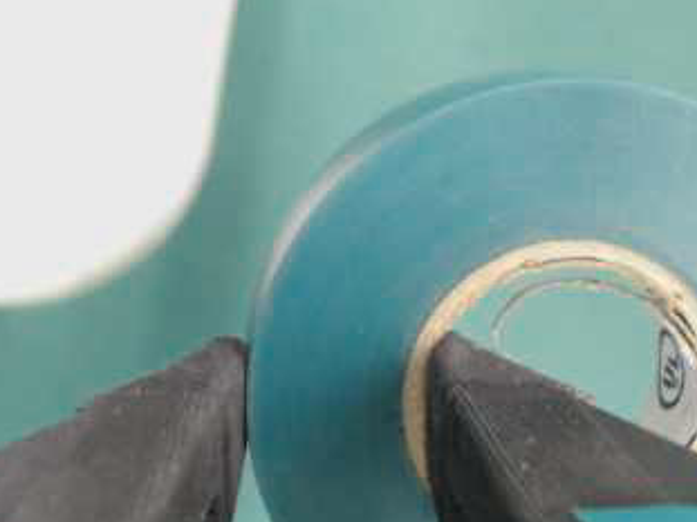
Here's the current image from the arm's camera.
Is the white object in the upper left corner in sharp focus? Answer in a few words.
No, its edges look blurry.

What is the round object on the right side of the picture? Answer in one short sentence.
It is a roll of blue-teal tape.

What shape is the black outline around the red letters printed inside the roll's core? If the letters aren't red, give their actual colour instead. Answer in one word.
Black

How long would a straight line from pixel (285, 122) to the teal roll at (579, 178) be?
12.7 centimeters

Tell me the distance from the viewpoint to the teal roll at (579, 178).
14.1 centimeters

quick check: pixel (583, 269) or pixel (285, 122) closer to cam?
pixel (583, 269)

